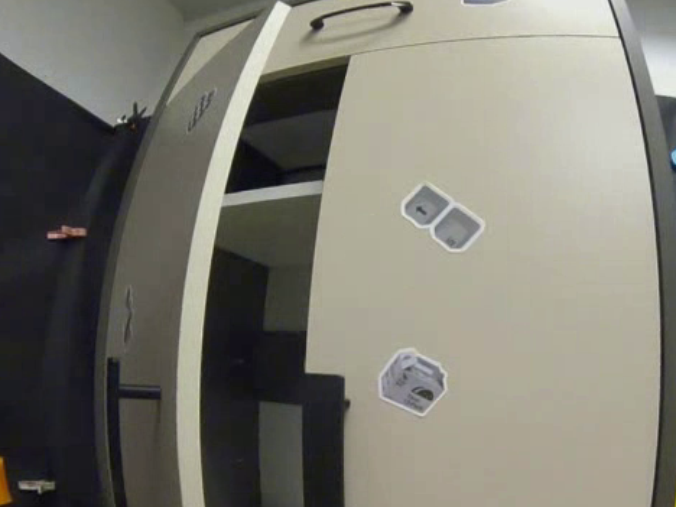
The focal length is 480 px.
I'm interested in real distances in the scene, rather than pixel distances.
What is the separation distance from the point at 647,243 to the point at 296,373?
1.654 feet

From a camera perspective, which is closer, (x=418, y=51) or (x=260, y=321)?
(x=418, y=51)

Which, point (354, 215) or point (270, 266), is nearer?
point (354, 215)

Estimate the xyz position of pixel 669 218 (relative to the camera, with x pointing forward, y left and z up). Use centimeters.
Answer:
(24.6, -21.2, 3.6)

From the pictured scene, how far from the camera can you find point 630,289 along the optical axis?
245 millimetres

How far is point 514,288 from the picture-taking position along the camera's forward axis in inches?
10.94

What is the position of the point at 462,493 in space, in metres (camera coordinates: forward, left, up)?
(0.247, -0.073, -0.172)

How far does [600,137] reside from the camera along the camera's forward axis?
287 millimetres

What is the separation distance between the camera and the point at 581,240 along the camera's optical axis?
269 millimetres

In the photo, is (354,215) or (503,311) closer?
(503,311)

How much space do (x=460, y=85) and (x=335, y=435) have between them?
31.7cm

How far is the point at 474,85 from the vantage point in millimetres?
348

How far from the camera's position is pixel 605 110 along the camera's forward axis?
0.29 meters

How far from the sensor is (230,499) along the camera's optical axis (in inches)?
21.79

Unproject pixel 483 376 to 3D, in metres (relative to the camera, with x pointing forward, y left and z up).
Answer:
(0.268, -0.089, -0.087)

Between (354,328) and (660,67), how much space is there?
1220 mm

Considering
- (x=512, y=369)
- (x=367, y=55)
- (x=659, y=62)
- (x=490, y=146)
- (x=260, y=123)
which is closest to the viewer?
(x=512, y=369)

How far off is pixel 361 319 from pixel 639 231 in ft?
0.66

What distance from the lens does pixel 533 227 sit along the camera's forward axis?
28.6 cm

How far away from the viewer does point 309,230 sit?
528mm

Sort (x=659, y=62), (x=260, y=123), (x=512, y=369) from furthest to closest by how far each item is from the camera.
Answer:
1. (x=659, y=62)
2. (x=260, y=123)
3. (x=512, y=369)

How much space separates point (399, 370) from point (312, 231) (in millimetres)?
276

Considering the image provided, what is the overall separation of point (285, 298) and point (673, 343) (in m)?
0.54
